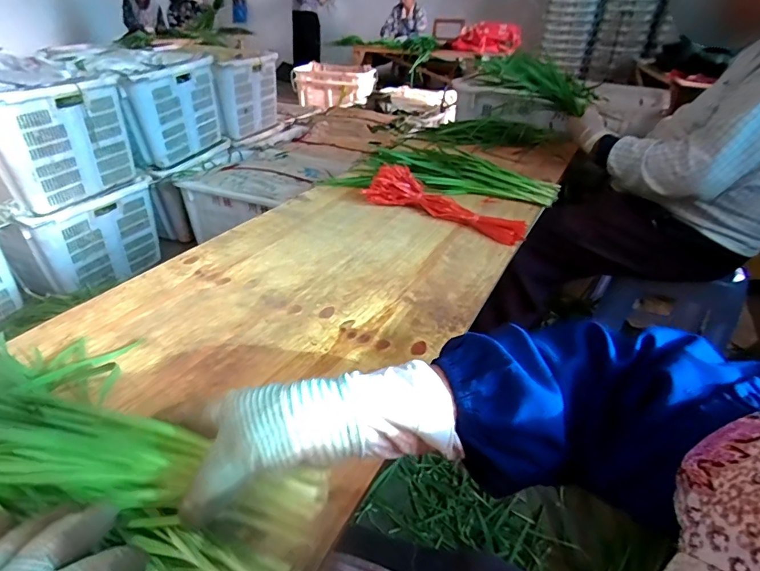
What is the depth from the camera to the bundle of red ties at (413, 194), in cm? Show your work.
Opposite edges: (372, 179), (526, 228)
Actual size across the line of sight ≈ 30.8 cm
Size in the image = √((526 - 372)² + (228 - 179)²) = 162 px
Focal length ≈ 430 px
Depth = focal length × actual size / size in the image = 430 × 30.8 / 162 = 81.8 cm
